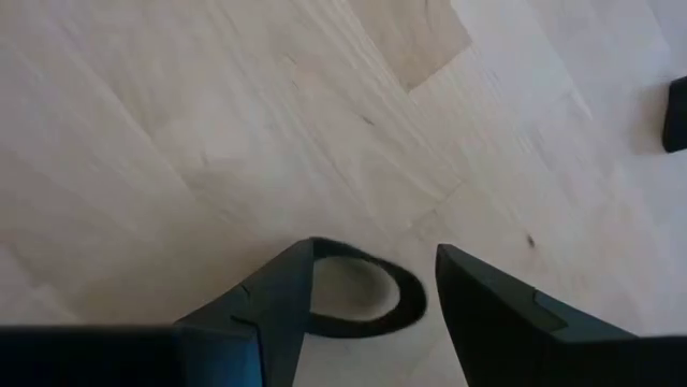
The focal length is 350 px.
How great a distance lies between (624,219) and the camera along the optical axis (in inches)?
7.55

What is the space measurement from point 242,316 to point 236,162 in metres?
0.072

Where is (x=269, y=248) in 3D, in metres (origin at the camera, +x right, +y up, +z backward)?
(-0.027, -0.019, -0.123)

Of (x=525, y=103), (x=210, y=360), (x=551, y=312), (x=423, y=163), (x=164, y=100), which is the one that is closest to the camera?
(x=210, y=360)

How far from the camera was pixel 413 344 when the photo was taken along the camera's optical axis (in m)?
0.139

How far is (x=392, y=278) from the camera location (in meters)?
0.138

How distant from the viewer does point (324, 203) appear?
13.2 centimetres

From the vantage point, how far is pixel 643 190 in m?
0.200

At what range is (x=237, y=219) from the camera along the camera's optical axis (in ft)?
0.393

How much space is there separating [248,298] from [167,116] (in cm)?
7.8

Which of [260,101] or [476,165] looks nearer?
[260,101]

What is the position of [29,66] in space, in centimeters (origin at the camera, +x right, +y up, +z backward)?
(-9.4, 3.9, -10.3)

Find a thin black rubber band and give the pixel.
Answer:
[365, 301]

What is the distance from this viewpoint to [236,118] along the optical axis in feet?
0.403

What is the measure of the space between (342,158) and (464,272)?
6.8cm

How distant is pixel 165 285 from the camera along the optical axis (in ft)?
0.362

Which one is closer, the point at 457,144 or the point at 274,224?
the point at 274,224

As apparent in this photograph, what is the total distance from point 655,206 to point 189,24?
25.9 centimetres
